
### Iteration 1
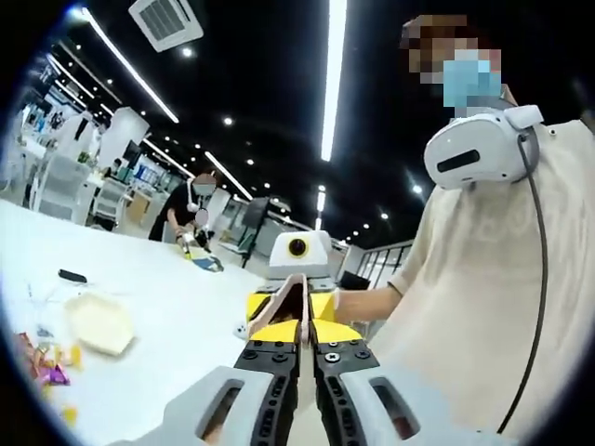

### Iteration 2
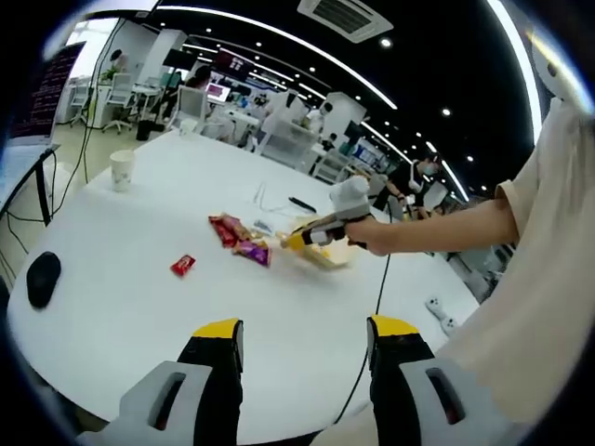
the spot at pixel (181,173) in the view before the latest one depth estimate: 4.99 metres
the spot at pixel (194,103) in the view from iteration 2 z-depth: 1.45 metres
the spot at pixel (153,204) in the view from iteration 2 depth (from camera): 0.36 metres
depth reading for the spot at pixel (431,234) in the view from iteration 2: 0.29 metres
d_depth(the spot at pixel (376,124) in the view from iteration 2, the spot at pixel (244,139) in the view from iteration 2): 2.42 metres
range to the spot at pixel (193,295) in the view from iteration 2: 0.26 metres
